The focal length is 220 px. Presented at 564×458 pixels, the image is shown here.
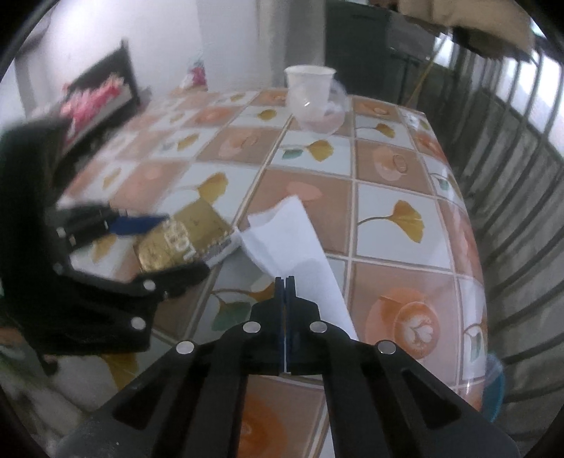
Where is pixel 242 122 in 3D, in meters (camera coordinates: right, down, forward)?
(-0.067, -0.169, 0.308)

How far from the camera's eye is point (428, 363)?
11.2 cm

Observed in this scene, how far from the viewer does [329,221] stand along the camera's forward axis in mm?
190

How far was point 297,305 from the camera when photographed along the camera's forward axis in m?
0.096

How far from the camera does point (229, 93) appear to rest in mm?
410

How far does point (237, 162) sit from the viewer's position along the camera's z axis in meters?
0.243

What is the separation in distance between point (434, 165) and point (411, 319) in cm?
23.2

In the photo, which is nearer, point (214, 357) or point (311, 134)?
point (214, 357)

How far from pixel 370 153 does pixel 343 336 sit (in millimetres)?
245

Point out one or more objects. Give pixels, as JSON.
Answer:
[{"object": "blue bin", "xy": [494, 391]}, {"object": "white paper tissue", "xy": [296, 243]}]

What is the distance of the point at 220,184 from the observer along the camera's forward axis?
0.726 ft

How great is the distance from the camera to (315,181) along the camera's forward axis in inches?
8.76

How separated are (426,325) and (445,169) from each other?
0.240 metres

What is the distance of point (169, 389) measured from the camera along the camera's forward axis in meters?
0.045

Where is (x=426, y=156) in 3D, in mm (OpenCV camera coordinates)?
(209, -109, 263)

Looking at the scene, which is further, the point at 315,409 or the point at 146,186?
the point at 146,186

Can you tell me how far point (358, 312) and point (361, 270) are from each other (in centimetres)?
3.4
